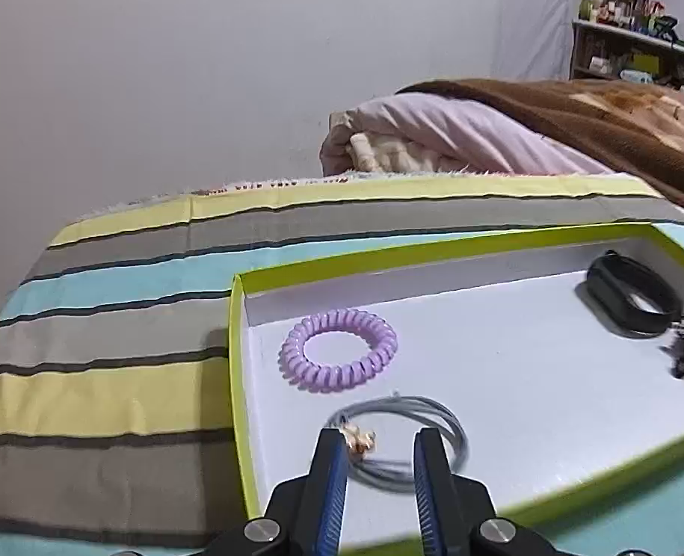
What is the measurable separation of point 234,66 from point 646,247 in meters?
1.150

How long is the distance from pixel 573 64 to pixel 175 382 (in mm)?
2561

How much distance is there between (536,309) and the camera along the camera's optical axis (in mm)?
246

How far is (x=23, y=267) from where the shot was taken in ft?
3.328

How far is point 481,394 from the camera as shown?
19.6 cm

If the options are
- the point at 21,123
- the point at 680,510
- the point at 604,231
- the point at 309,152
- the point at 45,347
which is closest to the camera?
the point at 680,510

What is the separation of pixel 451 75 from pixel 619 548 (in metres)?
1.764

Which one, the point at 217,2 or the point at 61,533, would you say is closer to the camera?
the point at 61,533

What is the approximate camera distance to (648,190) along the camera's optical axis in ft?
1.305

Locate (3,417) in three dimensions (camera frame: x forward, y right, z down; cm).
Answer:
(19.0, -18.5, 6.8)

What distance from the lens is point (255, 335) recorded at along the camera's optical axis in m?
0.236

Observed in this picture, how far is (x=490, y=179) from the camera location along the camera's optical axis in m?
0.397

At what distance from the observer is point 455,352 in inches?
8.64

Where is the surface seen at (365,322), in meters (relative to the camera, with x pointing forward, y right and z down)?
(0.232, 0.012, 0.023)

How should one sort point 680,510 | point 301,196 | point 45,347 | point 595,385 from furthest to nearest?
point 301,196, point 45,347, point 595,385, point 680,510

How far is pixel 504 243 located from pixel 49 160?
1.118 m

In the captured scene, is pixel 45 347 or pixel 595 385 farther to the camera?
pixel 45 347

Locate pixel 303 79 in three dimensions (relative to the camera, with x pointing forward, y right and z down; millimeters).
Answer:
(1283, -124, -594)

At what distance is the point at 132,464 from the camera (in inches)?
6.80

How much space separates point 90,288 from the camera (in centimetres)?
28.5

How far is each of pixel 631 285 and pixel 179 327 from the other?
0.926ft

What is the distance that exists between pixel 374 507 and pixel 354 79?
142.5cm
